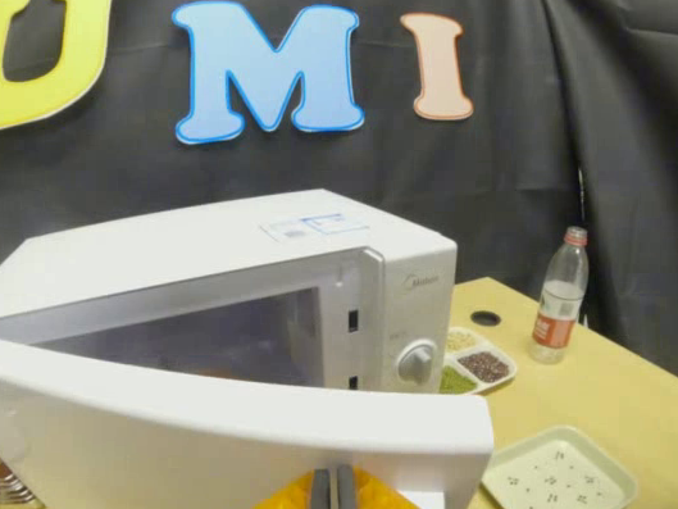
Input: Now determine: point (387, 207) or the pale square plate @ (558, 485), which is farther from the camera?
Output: point (387, 207)
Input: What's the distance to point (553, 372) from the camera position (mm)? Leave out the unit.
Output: 532
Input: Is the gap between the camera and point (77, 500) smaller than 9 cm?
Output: No
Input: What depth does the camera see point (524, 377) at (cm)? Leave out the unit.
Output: 52.6
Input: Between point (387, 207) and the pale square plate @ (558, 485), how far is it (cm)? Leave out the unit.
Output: 64.1
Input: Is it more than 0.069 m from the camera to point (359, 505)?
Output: Yes
